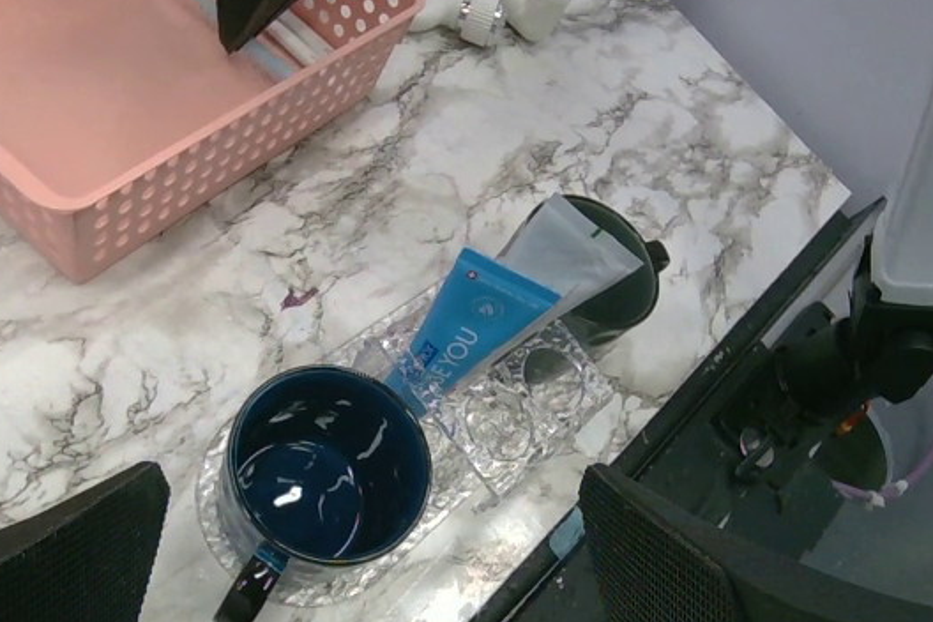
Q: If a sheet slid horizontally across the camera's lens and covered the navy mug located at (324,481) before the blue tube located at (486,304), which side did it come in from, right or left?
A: Left
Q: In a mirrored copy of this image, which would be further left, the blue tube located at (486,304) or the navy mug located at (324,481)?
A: The blue tube
